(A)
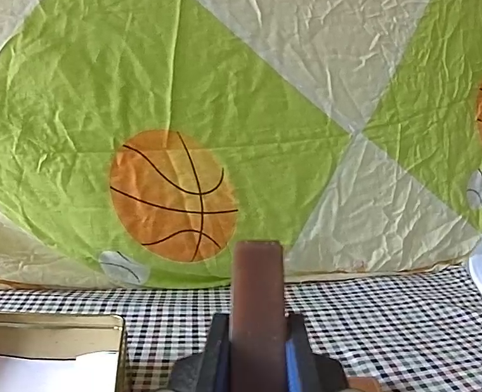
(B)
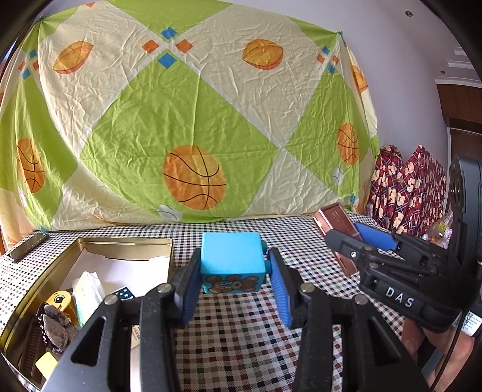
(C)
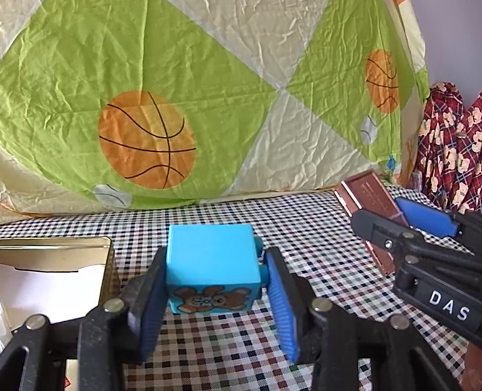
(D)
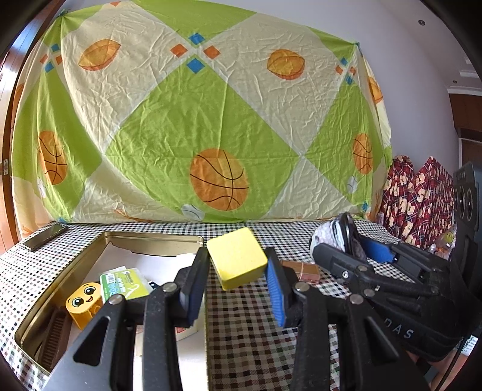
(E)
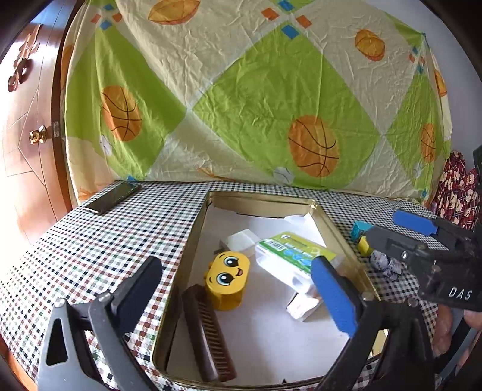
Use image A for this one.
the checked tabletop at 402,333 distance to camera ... 14.6in
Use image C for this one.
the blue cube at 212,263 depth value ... 4.1in
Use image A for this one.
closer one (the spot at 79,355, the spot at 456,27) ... the spot at 79,355
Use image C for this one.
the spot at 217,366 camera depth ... 6.9in
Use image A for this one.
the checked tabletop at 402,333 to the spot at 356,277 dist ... 6.4in
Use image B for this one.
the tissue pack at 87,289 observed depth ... 5.5in
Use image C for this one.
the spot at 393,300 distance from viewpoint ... 9.5in
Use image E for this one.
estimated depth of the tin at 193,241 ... 8.9in
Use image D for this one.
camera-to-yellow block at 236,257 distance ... 4.1in
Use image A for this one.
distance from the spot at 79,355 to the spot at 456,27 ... 26.8in
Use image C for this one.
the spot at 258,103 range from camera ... 17.4in
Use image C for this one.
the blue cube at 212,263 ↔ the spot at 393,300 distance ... 9.5in
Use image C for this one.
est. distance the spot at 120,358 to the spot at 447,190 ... 34.8in
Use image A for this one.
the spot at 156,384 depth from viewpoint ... 11.3in
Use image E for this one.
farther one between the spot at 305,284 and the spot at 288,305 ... the spot at 288,305
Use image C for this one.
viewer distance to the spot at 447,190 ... 25.1in
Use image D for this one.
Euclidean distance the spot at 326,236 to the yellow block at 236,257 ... 3.1in
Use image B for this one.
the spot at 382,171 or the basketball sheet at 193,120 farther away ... the spot at 382,171
